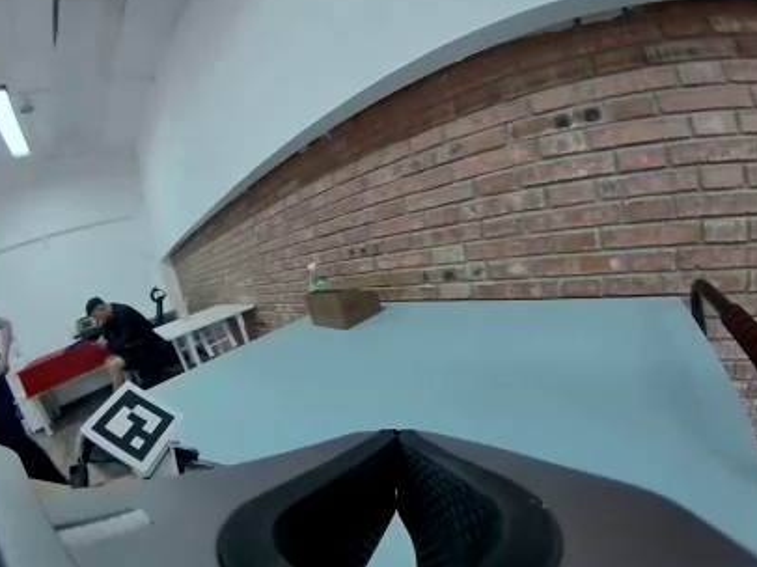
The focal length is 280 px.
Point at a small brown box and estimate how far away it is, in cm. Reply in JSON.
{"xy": [332, 308], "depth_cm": 83.2}
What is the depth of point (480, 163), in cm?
69.4
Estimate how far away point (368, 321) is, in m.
0.859
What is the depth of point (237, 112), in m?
1.062
